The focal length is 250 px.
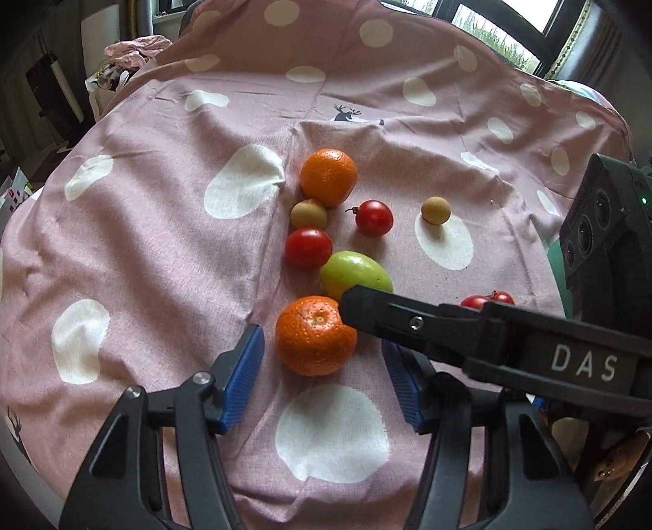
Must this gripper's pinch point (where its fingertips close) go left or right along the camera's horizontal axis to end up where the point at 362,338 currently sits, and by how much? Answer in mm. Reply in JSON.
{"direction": "right", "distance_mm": 23}

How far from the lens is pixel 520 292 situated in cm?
18.4

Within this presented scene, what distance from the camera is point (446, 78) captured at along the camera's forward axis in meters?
0.339

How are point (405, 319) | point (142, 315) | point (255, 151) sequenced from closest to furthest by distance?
point (405, 319)
point (142, 315)
point (255, 151)

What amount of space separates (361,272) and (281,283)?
51 mm

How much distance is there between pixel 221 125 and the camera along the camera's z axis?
7.79 inches

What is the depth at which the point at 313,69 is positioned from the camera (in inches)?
13.44

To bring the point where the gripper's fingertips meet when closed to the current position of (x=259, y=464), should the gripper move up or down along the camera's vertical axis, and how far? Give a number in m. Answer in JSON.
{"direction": "down", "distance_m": 0.057}

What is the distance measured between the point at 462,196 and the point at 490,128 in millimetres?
282

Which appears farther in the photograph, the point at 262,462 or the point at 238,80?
the point at 238,80

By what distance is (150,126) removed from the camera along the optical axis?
0.682 ft

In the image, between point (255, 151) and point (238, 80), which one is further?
point (238, 80)

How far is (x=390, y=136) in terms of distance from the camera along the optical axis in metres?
0.225

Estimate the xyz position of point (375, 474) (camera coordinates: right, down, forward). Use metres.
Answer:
(0.023, 0.100, 0.088)

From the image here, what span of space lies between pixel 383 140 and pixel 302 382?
0.220m

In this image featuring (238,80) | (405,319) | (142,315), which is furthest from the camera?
(238,80)

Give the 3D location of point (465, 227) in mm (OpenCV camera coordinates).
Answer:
(142, -40, 226)

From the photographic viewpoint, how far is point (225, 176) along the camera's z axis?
179mm

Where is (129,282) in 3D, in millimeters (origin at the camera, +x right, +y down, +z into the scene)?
(-133, 11, 130)

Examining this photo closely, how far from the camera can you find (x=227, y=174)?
0.588 ft

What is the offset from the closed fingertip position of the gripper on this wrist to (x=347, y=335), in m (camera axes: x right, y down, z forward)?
(0.010, -0.001, -0.012)

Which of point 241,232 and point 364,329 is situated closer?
point 364,329

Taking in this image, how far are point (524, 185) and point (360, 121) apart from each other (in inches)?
12.18

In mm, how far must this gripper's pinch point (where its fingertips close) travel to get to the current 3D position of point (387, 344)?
36

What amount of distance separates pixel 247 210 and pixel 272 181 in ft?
0.091

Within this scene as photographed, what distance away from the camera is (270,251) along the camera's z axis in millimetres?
148

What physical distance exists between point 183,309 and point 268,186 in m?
0.095
